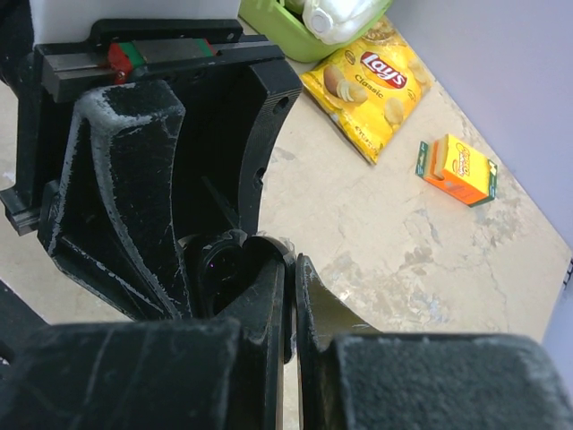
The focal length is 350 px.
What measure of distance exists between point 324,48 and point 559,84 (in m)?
0.384

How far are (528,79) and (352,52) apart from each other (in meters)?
0.296

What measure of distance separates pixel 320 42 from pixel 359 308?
35.7 cm

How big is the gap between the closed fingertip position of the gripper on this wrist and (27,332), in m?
0.312

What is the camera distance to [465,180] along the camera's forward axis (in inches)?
21.95

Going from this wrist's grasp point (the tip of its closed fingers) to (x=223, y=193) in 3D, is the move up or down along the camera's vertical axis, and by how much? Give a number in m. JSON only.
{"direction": "up", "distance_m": 0.029}

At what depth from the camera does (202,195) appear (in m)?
0.144

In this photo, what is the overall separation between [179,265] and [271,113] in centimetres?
6.3

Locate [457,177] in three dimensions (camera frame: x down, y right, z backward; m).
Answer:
(-0.067, 0.260, -0.554)

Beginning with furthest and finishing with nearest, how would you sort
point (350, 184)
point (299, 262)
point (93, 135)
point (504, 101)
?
point (504, 101)
point (350, 184)
point (299, 262)
point (93, 135)

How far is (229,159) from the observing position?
0.132m

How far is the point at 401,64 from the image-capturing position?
0.592m

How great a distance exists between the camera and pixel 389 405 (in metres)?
0.030

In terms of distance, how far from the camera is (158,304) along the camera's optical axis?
0.134 m

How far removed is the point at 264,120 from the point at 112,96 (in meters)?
0.054

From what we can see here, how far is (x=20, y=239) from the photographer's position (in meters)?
0.337

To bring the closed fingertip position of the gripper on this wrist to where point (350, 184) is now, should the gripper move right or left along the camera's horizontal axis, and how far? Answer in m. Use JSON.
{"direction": "right", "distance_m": 0.085}

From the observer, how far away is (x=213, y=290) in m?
0.140

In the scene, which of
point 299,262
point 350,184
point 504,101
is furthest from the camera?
point 504,101

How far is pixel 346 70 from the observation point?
21.10 inches

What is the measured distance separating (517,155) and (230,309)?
0.744 metres

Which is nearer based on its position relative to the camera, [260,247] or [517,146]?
[260,247]

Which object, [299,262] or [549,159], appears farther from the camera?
[549,159]

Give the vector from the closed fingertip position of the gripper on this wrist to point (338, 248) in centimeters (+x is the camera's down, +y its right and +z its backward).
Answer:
(2.1, 6.3, -33.5)

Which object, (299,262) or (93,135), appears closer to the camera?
(93,135)

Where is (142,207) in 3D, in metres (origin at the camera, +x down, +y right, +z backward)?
(-0.004, -0.044, -0.103)

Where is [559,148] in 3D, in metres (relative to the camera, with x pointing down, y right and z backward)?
(-0.127, 0.466, -0.611)
